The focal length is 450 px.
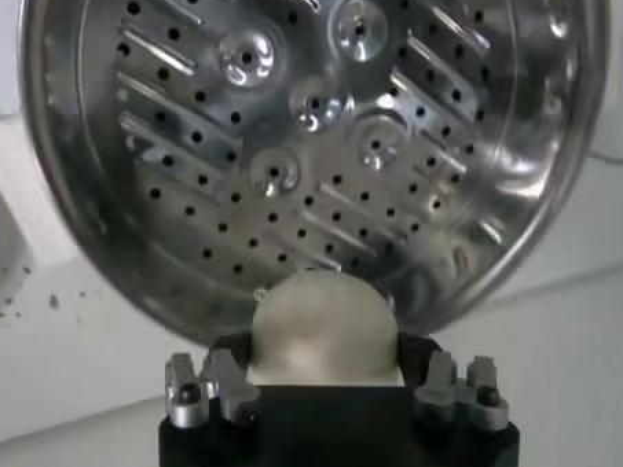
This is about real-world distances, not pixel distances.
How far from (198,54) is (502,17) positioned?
0.647ft

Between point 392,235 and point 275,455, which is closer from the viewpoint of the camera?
point 275,455

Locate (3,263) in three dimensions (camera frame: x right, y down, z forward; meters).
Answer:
(-0.302, 0.029, 0.431)

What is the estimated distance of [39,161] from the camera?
0.669ft

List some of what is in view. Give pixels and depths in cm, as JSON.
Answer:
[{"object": "perforated steel tray", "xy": [311, 133], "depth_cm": 29.9}]

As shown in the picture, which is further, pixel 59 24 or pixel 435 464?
pixel 59 24

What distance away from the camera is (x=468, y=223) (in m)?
0.33

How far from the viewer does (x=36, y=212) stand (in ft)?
0.77

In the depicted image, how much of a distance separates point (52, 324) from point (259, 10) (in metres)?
0.39

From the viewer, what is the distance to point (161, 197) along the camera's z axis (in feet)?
0.97

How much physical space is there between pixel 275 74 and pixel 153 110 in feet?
0.26

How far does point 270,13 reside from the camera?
0.27m

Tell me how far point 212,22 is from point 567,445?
0.43 m

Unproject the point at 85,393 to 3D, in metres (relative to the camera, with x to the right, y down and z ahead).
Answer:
(-0.258, 0.183, 0.505)

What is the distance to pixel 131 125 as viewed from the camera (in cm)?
27.4

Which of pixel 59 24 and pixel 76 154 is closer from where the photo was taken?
pixel 59 24

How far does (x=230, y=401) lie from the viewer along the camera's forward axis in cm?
14.5

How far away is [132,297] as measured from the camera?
237 millimetres
